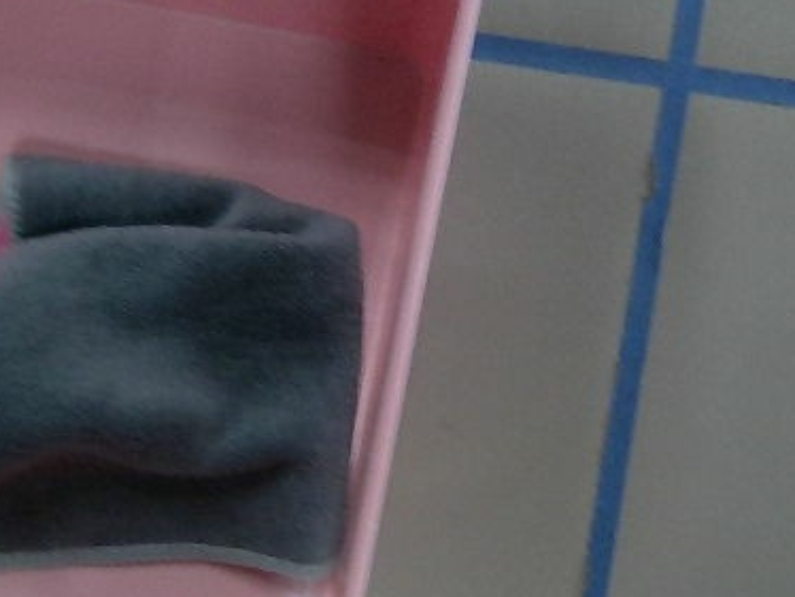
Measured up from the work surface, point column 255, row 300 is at 3.1 centimeters.
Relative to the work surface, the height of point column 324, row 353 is 2.6 centimeters.
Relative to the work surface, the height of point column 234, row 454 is 2.8 centimeters.
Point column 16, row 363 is 5.2 centimeters above the work surface.
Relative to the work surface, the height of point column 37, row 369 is 5.0 centimeters.
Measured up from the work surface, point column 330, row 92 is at 0.0 centimeters.
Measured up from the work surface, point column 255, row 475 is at 1.6 centimeters.
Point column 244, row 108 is 0.0 centimeters above the work surface.
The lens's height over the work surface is 36.0 centimeters.
